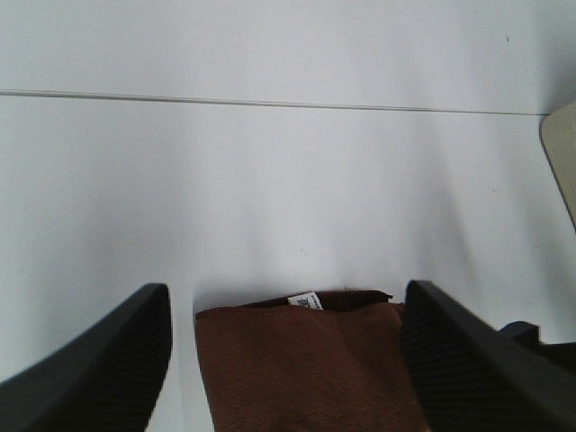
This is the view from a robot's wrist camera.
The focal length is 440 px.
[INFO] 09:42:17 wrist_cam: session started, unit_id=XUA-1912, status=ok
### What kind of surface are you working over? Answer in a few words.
A plain, pale, flat surface

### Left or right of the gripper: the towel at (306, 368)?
Right.

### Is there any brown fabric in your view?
Yes, there is some brown fabric in view.

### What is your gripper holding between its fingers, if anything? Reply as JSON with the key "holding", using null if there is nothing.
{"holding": null}

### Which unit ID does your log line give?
The log line gives the unit ID as XUA-1912.

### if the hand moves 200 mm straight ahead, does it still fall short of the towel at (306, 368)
No.

